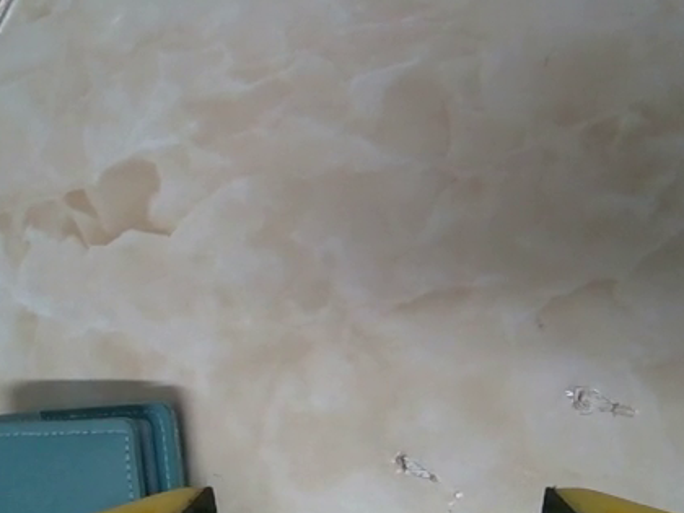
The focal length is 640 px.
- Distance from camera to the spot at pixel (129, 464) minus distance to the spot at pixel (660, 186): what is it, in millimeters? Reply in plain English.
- I'd say 41 millimetres.
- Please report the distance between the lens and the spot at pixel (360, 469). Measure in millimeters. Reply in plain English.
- I'd estimate 182 millimetres.
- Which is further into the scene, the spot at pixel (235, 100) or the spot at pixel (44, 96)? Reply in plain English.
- The spot at pixel (44, 96), I'd say.
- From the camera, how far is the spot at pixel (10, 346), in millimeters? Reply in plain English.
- It's about 237 millimetres away.
